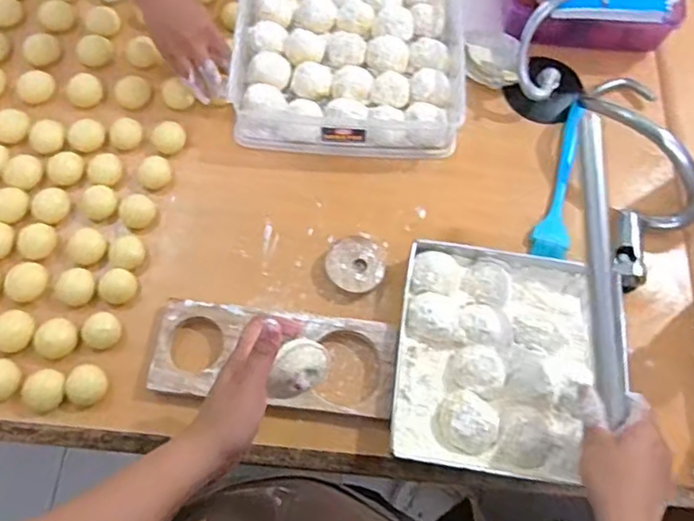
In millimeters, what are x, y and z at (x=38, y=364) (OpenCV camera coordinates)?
(-332, 110, 633)

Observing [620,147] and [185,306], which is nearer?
[185,306]

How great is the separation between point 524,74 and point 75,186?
569mm

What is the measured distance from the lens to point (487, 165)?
731 mm

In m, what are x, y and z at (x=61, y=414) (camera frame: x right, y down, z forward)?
(-0.292, 0.156, 0.605)

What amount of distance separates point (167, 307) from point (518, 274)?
390 mm

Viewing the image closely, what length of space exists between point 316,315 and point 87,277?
25.7 cm

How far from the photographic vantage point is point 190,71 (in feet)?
2.240

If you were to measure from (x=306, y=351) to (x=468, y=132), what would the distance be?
39.1 centimetres

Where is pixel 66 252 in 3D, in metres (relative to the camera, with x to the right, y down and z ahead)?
(-0.320, -0.010, 0.663)

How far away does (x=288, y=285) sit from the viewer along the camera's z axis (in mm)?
672

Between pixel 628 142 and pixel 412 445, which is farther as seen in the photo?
pixel 628 142

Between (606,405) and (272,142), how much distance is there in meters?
0.470

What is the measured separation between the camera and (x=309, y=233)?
692 millimetres

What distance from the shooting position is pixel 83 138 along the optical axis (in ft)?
2.327

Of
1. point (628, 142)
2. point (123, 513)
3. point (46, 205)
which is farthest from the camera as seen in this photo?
point (628, 142)

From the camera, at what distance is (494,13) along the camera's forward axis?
81.8 cm

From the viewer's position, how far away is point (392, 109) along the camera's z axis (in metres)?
0.722

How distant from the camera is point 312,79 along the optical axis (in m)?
0.738

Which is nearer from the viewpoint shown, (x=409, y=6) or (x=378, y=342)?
(x=378, y=342)

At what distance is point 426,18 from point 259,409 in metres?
0.571

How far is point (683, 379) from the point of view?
2.114 ft

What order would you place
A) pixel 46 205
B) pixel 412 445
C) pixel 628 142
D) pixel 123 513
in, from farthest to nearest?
pixel 628 142, pixel 46 205, pixel 412 445, pixel 123 513
